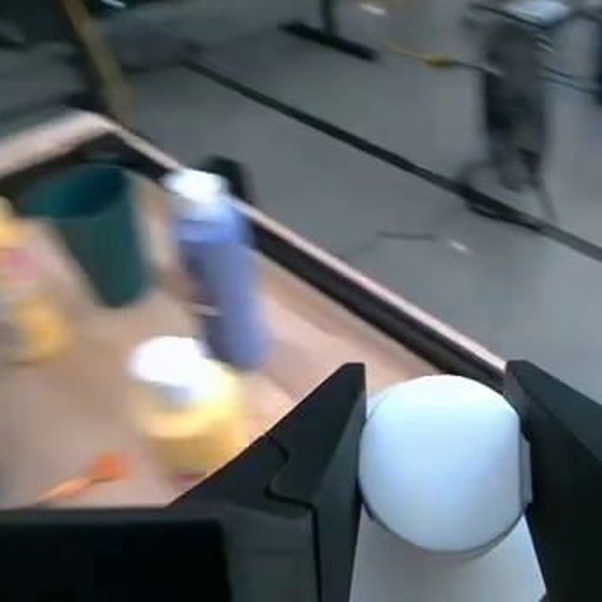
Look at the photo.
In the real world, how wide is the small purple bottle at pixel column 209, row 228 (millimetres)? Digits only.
47
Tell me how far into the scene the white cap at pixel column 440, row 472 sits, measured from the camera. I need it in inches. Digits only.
3.3
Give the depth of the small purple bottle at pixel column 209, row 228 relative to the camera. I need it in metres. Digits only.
0.376
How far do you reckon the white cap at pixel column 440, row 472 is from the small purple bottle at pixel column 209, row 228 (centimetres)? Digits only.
32.3
